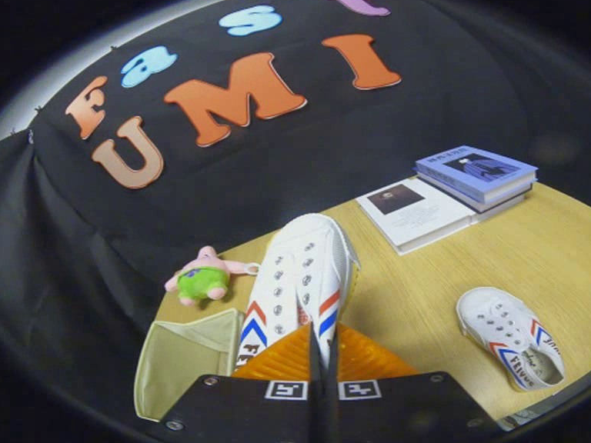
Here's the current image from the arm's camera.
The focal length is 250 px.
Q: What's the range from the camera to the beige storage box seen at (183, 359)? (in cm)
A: Roughly 30.8 cm
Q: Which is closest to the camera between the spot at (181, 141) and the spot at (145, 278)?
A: The spot at (181, 141)
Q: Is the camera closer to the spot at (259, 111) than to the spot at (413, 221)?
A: No
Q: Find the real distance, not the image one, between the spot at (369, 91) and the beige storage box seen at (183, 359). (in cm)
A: Roughly 84.7 cm
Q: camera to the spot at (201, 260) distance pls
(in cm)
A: Roughly 59.1 cm
